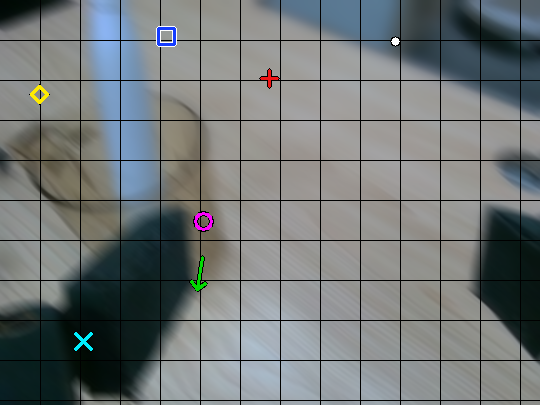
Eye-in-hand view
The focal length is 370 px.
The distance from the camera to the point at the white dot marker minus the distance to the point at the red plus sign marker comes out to 0.935 m.
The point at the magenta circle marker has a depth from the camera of 0.203 m.
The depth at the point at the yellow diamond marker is 0.364 m.
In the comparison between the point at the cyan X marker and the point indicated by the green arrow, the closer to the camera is the point at the cyan X marker.
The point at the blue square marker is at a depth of 0.428 m.
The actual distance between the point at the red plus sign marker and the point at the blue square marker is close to 0.142 m.
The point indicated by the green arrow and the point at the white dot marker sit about 1.356 m from each other.
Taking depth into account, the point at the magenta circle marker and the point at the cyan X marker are 0.137 m apart.
